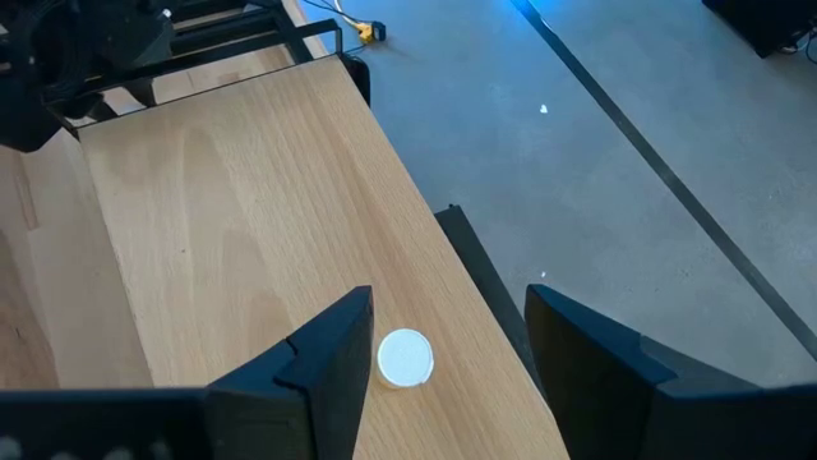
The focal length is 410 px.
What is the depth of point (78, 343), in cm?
36.5
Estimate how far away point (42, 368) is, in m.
0.354
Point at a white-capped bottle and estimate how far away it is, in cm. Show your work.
Position in the image: (407, 358)
Edges: (405, 329), (405, 387)
Span in pixels = 387 - 329 = 58 px
True span ~ 2.6 cm
Distance from the camera = focal length * true span / span in pixels = 410 * 2.6 / 58 = 18.4 cm
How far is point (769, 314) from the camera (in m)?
1.437
